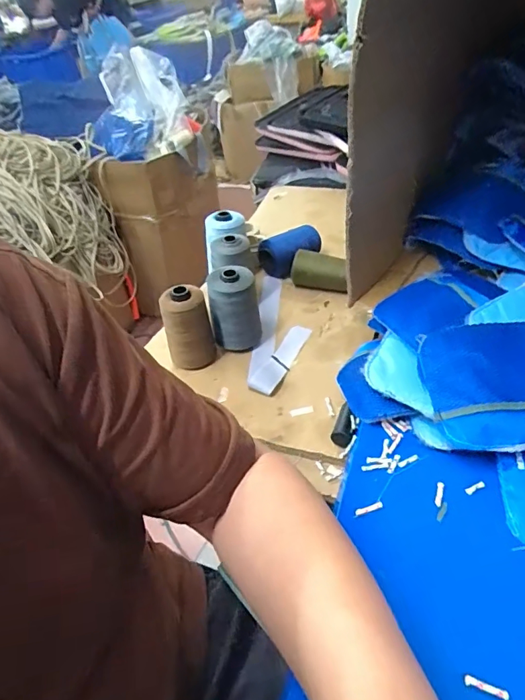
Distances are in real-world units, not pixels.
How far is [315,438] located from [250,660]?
22.8 cm

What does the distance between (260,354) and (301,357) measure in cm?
6.0

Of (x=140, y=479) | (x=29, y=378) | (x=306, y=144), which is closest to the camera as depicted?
(x=29, y=378)

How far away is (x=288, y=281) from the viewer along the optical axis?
770 millimetres

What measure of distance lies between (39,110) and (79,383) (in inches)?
67.57

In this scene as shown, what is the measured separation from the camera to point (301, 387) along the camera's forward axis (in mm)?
589

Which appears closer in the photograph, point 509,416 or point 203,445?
point 203,445

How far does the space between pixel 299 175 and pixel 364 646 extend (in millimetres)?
1108

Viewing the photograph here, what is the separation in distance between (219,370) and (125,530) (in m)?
0.35

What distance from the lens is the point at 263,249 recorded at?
2.568 ft

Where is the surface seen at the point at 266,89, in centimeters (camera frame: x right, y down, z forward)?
(2.4, -146.3, 250.6)

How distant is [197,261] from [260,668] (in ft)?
5.43

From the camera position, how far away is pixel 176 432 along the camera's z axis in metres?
0.28

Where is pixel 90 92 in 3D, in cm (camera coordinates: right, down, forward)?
(-58.9, -88.1, 152.9)

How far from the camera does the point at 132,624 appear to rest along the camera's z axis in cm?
31.8

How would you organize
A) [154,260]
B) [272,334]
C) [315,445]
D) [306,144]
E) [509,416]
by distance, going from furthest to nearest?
[154,260] > [306,144] > [272,334] > [315,445] > [509,416]

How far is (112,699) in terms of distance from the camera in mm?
300

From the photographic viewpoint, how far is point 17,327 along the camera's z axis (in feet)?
0.72

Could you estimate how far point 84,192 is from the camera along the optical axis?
1494mm

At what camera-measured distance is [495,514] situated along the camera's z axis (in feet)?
1.39

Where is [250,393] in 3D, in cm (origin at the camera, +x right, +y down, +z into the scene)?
(-1.5, 5.7, 58.8)

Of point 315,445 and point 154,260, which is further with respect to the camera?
point 154,260

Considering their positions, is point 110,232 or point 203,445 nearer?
point 203,445
